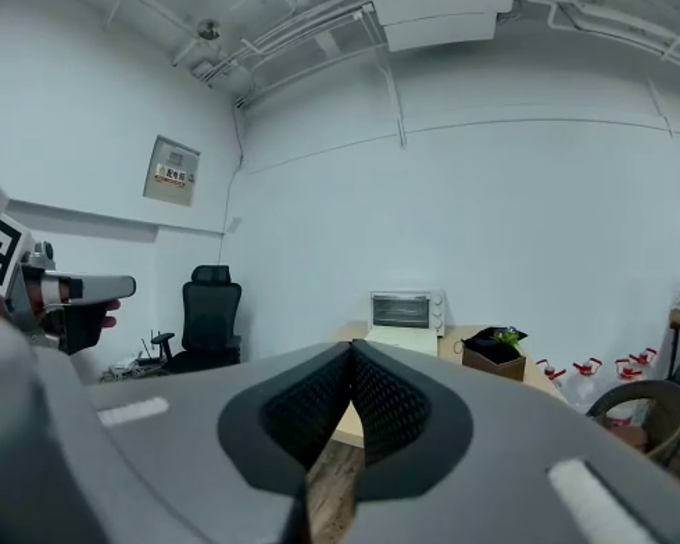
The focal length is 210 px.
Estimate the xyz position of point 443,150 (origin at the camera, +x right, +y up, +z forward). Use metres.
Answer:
(0.716, 0.829, 1.199)

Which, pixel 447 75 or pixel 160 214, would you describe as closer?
pixel 447 75

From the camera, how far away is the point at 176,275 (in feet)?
5.30

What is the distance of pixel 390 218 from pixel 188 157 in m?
1.92

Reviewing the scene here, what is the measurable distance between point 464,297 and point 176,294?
7.362 feet

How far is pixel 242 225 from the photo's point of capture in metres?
2.02

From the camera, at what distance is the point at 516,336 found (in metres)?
0.66

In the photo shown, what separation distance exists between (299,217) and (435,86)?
1.56m

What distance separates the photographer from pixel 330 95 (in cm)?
154.6

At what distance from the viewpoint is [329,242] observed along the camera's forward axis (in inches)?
62.56

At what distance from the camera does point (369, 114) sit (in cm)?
140.6

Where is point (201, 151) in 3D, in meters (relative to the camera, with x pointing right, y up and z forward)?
(-1.375, 1.120, 1.649)

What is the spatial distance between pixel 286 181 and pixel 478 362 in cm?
187.2

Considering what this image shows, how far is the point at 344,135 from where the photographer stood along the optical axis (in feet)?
4.93

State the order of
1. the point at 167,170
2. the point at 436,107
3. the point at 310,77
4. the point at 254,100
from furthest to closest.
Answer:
the point at 254,100 > the point at 310,77 > the point at 167,170 > the point at 436,107

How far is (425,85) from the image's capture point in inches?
47.22

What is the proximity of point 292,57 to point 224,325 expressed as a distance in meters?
2.69

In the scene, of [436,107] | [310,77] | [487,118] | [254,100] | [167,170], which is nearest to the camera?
[487,118]

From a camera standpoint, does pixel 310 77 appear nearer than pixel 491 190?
No

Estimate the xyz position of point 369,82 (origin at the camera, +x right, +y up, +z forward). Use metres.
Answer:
(0.243, 1.648, 1.384)

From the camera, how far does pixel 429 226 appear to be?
1.28m

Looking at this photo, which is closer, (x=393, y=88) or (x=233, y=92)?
(x=393, y=88)

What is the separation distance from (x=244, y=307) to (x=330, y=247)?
1.11 metres
